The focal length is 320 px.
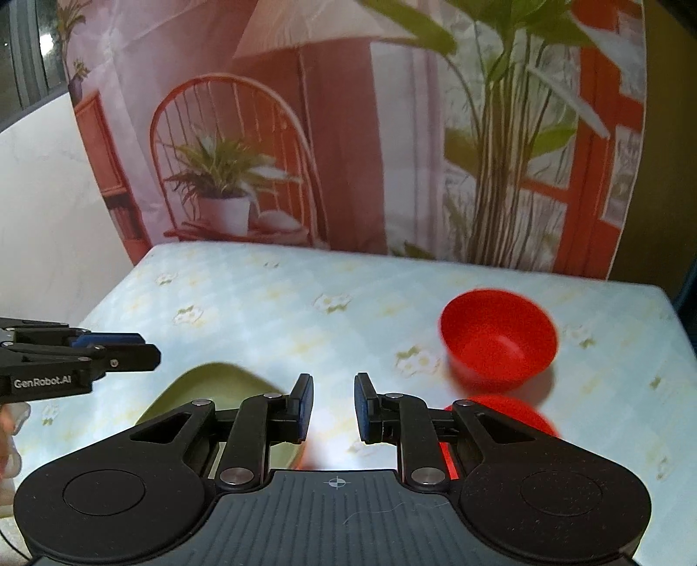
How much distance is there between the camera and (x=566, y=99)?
27.1cm

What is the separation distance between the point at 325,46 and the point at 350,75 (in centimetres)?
5.9

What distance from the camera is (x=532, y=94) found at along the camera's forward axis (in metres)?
0.290

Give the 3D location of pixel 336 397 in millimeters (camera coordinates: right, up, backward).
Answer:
(3, -90, -303)

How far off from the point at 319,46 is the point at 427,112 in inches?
7.11

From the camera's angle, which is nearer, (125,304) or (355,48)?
(355,48)

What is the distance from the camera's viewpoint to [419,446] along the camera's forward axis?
0.067 m

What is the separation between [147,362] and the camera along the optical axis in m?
0.187

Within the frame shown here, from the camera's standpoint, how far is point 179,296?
0.467 m

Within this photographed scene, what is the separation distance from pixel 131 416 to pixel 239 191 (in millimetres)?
447

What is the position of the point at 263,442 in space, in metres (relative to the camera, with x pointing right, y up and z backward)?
(-0.016, -0.032, -0.069)

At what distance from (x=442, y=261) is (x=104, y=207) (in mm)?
1083

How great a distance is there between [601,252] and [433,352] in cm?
34.0

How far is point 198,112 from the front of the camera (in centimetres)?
49.3

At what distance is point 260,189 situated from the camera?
0.567 meters

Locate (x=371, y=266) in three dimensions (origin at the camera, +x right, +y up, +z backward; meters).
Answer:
(0.055, 0.054, -0.466)

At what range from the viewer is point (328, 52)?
358 millimetres

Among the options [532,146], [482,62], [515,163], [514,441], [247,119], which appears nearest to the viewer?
[514,441]

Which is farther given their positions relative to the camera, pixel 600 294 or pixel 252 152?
pixel 252 152

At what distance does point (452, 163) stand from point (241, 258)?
14.41 inches

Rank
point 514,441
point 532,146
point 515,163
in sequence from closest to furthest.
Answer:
point 514,441, point 532,146, point 515,163

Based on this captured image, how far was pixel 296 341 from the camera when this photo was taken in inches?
14.42

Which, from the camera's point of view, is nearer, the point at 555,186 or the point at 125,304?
the point at 555,186
